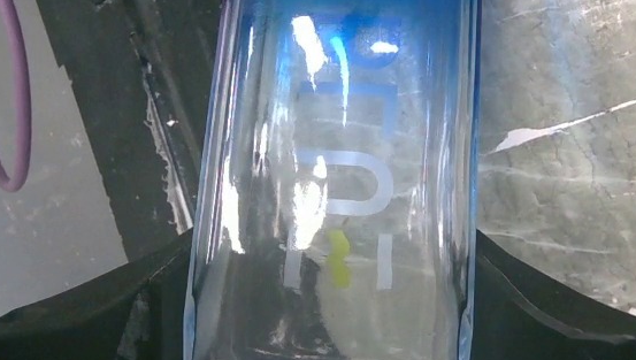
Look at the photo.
3D distance between the spot at (559, 299) and the spot at (316, 288) (centimetres):
4.6
the spot at (406, 117) range from camera (centimetres):
10.6
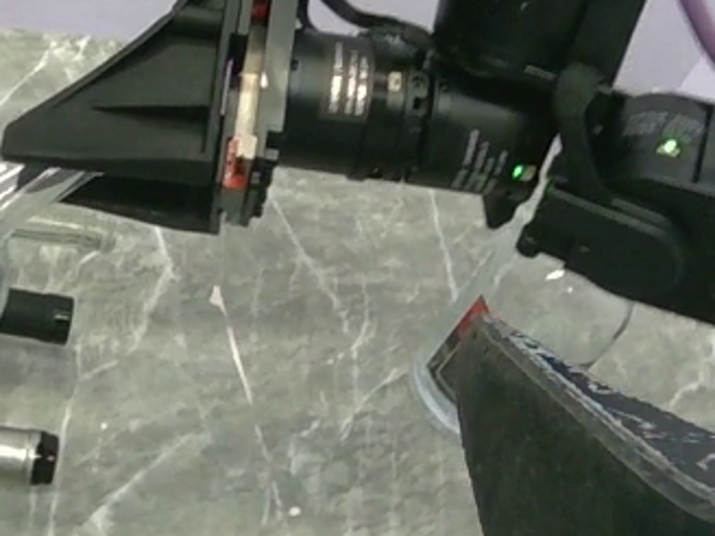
3D distance between the spot at (310, 432) and the spot at (334, 214) (centimetres):
20.9
the spot at (644, 532) range from camera (centimetres):
8.9
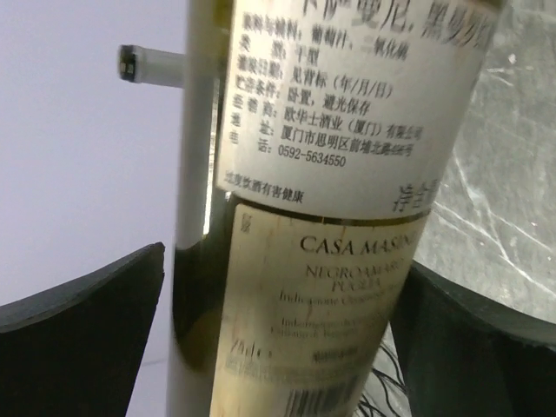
3D distance between the spot at (373, 114) and the spot at (274, 129) (centimetres):
2.1
the spot at (23, 373) range from camera (centimetres):
7.2
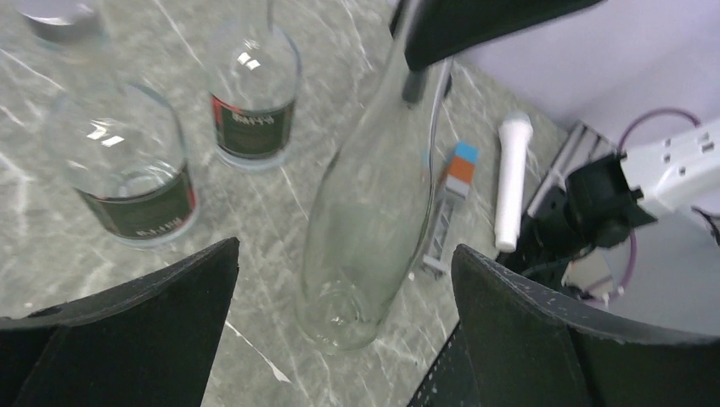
3D distance between the spot at (559, 295) and the spot at (566, 254) (centimetres):
42.7
the spot at (559, 295) range from camera (centimetres):
9.3
